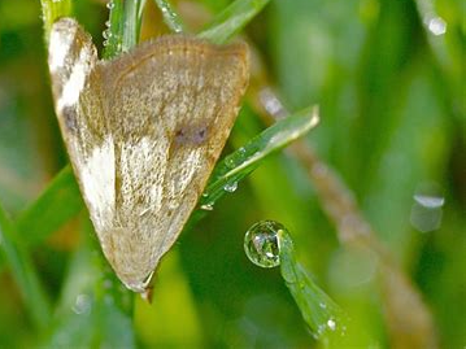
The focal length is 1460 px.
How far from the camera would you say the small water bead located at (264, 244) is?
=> 7.3 cm, roughly.
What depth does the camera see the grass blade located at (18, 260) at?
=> I'd say 8.0 cm.
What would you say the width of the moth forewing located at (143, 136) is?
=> Something like 0.8 cm.
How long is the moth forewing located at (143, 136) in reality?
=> I make the moth forewing located at (143, 136) about 1.2 cm.
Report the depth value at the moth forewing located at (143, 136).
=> 6.9 cm or so.
